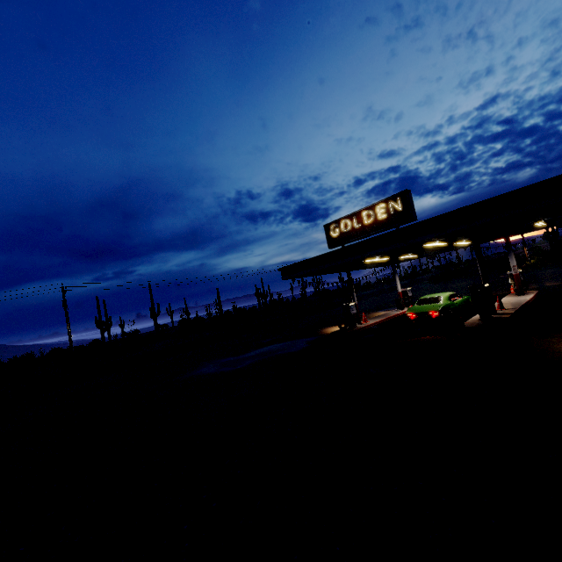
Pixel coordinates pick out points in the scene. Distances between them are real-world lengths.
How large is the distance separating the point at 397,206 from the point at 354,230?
2724mm

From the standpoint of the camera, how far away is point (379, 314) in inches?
913

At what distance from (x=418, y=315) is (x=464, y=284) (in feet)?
80.8

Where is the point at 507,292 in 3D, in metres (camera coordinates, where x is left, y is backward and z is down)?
(-17.20, -21.30, 0.90)

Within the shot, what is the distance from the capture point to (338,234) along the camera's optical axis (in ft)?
55.6

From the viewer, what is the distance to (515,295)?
1775 centimetres

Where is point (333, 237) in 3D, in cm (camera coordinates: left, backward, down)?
(-321, -1725, -267)

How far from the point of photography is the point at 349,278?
61.1 feet

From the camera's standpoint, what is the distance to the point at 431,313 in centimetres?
1348

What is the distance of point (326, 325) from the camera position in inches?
874

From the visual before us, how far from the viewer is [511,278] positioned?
58.5ft

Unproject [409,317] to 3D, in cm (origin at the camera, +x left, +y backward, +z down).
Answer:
(-652, -1424, 185)

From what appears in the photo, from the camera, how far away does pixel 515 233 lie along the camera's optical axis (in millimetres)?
19375

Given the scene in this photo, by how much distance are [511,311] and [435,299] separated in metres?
3.16

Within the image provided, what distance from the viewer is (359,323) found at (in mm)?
18406
